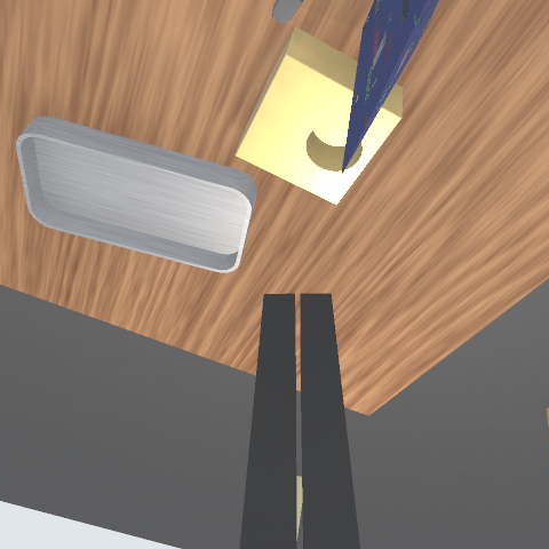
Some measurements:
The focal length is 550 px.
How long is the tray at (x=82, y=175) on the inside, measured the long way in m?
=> about 0.187 m
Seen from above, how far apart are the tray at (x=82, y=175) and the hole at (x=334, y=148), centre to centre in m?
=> about 0.193 m
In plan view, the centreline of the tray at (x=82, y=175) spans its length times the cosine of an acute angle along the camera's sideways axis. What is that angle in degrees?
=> about 11 degrees
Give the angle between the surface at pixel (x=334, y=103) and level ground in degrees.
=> about 0 degrees
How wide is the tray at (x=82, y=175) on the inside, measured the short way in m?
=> about 0.100 m
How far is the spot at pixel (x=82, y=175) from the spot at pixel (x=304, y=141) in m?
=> about 0.220 m
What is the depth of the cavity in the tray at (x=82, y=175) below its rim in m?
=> about 0.021 m
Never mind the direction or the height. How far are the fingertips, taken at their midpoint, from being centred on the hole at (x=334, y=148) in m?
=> about 0.126 m
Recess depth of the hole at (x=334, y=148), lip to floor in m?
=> about 0.031 m
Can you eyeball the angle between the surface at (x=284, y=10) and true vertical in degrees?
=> about 88 degrees
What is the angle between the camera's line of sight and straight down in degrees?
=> about 49 degrees
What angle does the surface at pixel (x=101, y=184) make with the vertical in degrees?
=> about 90 degrees
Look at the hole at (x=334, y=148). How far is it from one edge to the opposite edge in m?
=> about 0.040 m
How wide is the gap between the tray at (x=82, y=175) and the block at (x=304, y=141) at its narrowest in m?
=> about 0.043 m
